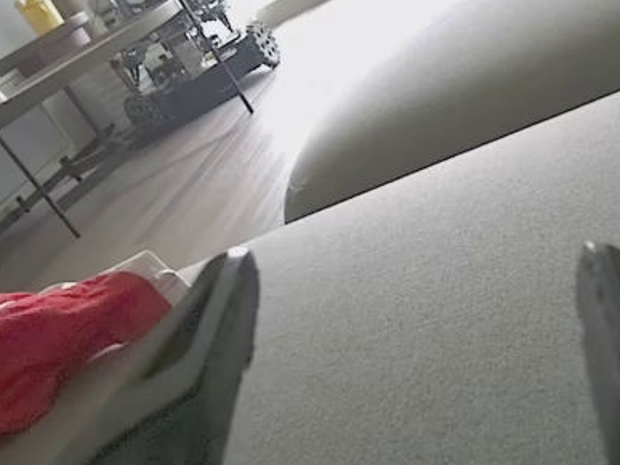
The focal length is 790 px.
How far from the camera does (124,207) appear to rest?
2563 mm

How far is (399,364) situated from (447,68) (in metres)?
0.442

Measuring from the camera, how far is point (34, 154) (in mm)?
3022

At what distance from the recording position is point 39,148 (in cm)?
304.4

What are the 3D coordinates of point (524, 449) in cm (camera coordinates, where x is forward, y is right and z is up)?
(27.7, 7.5, -7.4)

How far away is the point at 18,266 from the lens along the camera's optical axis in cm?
263.6

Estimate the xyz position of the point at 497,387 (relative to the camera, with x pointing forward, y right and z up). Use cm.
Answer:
(30.7, 7.3, -5.9)

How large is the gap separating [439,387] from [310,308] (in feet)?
0.424

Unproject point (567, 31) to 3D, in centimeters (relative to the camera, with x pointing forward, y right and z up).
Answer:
(64.7, 22.2, 17.1)

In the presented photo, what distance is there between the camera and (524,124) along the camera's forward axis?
65.6 cm

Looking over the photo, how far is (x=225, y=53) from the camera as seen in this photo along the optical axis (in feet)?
10.133

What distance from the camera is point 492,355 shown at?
323 mm

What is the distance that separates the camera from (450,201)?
1.502ft

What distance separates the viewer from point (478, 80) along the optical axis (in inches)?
27.03
